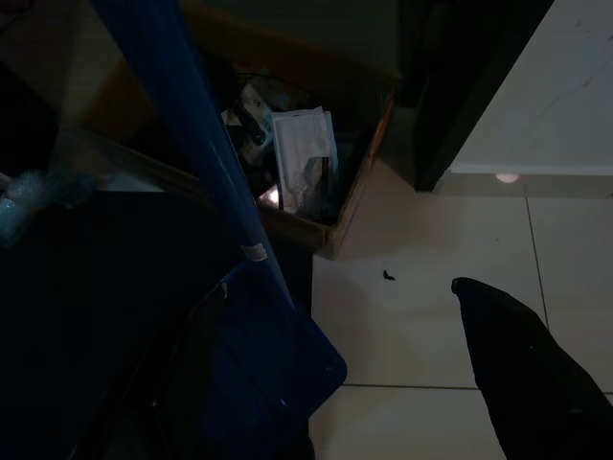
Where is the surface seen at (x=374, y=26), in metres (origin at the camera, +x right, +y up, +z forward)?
(0.159, 0.454, 0.887)

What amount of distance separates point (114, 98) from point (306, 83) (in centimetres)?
33.7

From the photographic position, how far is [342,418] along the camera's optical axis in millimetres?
622

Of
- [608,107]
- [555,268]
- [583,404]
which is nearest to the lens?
[583,404]

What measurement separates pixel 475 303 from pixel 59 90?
1.04 meters

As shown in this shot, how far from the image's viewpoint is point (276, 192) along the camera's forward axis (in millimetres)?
658

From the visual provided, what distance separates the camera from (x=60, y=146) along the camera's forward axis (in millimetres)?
833

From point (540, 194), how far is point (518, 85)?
349 millimetres

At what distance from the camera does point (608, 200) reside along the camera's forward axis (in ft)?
2.48

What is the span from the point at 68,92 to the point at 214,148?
94.7 centimetres

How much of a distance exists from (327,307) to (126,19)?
0.64 m

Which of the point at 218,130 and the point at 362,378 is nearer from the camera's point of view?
the point at 218,130

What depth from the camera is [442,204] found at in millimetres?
750

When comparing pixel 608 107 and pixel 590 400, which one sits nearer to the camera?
pixel 590 400

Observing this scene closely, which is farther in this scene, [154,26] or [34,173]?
[34,173]

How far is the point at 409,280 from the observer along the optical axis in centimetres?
70.0

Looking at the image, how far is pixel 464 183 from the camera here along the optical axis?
0.72 meters

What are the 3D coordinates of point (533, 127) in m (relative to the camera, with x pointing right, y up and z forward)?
(0.328, 0.139, 0.556)

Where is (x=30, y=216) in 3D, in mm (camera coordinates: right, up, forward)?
(-535, 16, 752)

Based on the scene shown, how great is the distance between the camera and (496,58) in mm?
431

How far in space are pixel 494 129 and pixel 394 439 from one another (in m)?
0.50

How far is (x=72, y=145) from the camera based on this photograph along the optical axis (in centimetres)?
83.3

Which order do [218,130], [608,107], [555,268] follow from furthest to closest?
[555,268] → [608,107] → [218,130]
